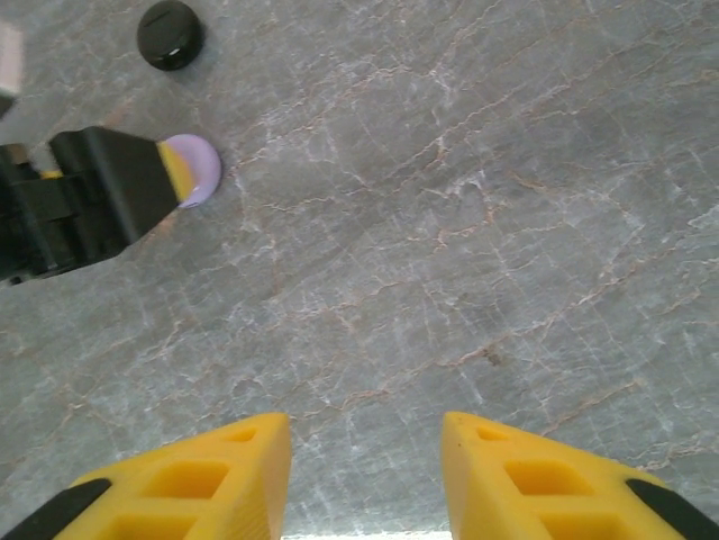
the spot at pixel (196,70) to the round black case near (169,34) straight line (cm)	3
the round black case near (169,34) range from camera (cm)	31
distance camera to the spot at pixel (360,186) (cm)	28
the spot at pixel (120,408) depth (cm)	30
